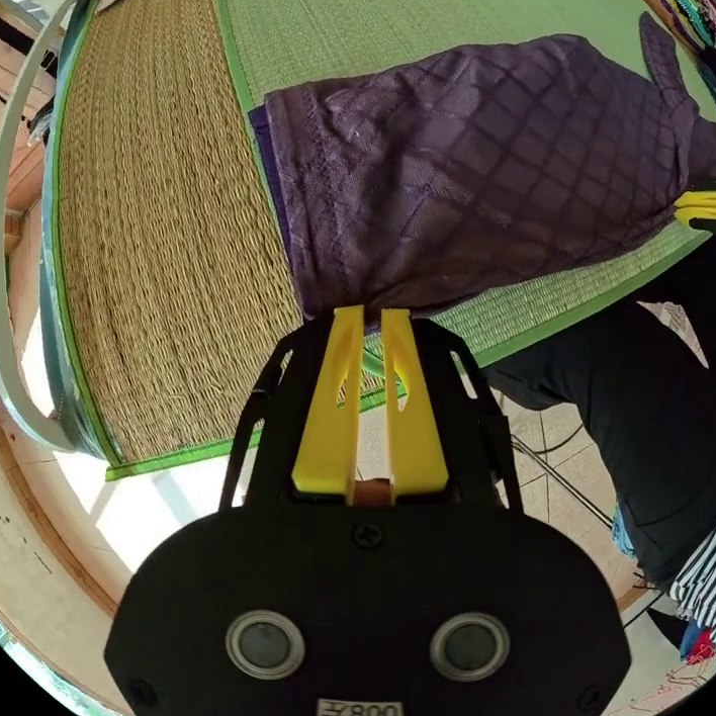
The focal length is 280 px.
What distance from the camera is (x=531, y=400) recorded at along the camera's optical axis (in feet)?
1.248

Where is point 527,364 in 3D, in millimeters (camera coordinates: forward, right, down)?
(345, 229, 14)

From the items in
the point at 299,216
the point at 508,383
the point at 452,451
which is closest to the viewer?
the point at 452,451

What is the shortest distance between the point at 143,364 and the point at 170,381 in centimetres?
3.8

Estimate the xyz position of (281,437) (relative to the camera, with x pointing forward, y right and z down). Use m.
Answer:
(0.075, -0.021, 0.022)

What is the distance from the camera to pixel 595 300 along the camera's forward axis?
22.7 centimetres

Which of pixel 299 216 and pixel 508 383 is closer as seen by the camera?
pixel 299 216

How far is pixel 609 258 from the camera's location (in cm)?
21.3

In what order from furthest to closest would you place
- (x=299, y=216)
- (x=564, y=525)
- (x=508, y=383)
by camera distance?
(x=564, y=525), (x=508, y=383), (x=299, y=216)

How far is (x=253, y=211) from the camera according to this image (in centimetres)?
21.8

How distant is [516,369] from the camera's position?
37.3 cm

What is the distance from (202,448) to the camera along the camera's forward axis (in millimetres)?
249

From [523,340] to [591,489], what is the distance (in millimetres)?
1503

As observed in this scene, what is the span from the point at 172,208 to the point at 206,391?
0.178 m

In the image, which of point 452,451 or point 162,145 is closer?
point 452,451

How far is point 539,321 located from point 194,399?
33.2 cm

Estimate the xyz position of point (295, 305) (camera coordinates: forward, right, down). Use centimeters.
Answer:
(23.2, -5.2, -4.3)

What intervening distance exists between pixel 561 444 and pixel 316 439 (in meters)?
1.321

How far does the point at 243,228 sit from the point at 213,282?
0.179 feet

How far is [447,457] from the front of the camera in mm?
70

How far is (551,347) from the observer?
29.6 cm

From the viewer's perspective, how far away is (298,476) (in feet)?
0.220

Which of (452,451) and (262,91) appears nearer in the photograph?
(452,451)
